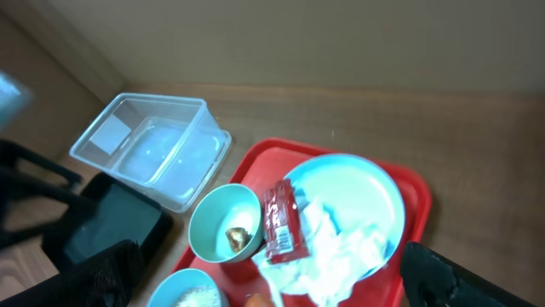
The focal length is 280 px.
Of the red wrapper and the red tray, nearest the camera position is the red wrapper.
The width across the red wrapper works out to 5 cm.
The Euclidean distance from the red wrapper @ (286, 248) to the red tray @ (275, 154) measures 19 cm.
The longest measurement of the red wrapper is around 10 cm.
